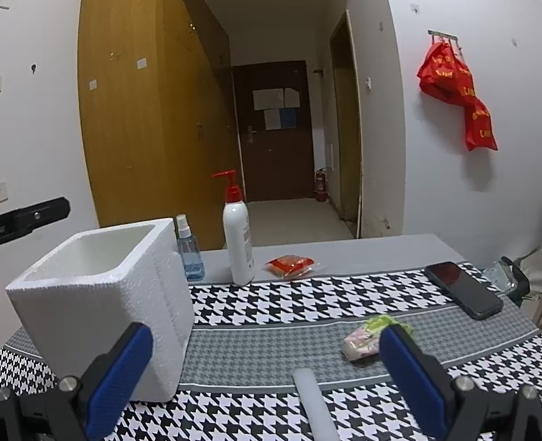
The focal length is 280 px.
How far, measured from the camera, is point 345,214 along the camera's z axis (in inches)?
116.39

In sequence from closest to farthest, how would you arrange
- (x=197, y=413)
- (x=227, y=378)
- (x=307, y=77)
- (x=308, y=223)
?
(x=197, y=413) → (x=227, y=378) → (x=308, y=223) → (x=307, y=77)

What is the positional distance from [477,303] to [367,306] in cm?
18.6

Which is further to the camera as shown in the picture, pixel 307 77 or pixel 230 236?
pixel 307 77

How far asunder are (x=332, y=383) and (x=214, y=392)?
0.133 metres

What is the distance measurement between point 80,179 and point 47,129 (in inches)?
15.97

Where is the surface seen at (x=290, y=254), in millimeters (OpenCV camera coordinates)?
(42, 73, 585)

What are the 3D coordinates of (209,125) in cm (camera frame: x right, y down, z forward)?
(-54.7, -86.8, 233.4)

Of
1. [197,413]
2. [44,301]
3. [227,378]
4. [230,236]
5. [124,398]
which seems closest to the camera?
[124,398]

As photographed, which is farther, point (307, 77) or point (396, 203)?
point (307, 77)

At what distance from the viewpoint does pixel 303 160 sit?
390.7cm

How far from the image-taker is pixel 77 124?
51.86 inches

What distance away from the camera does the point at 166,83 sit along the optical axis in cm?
139.8

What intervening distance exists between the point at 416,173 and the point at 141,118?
1.519 m

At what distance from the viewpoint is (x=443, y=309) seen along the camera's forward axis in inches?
13.63

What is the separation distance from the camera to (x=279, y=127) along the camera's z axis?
12.386 ft

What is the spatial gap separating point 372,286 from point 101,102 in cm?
169.9

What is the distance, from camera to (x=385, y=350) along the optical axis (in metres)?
0.098

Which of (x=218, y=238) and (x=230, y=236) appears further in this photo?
(x=218, y=238)

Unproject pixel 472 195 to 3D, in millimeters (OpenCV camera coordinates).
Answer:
(1181, -177, 1291)

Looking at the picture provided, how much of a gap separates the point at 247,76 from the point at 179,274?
3869 millimetres

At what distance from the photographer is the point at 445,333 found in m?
0.299

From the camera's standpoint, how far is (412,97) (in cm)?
116.5
